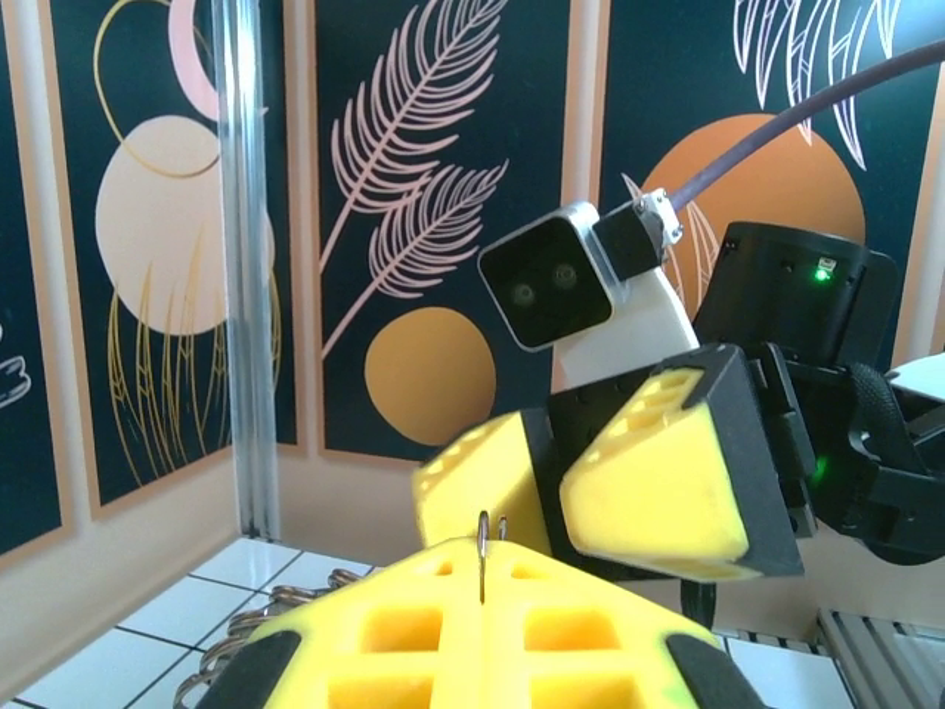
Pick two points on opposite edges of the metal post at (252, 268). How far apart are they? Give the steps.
Real size: about 5.5 cm
Endpoints: (226, 270), (269, 268)
Apparent size = sqrt((269 - 226)^2 + (270 - 268)^2) = 43 px
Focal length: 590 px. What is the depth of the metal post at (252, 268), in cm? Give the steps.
Depth = focal length * real size / apparent size = 590 * 5.5 / 43 = 75.5 cm
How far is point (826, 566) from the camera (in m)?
0.65
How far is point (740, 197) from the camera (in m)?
0.61
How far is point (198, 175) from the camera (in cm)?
69.8
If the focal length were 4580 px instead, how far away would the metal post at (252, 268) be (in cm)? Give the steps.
Depth = focal length * real size / apparent size = 4580 * 5.5 / 43 = 585.8 cm
